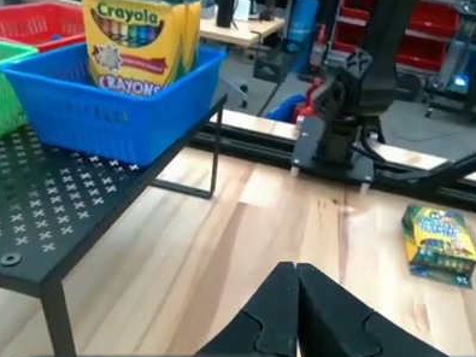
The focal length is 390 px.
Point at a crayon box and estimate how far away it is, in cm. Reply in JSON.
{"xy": [140, 40], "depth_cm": 29.8}
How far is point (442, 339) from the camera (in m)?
0.371
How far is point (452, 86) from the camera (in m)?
3.476
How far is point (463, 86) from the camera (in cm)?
344.4
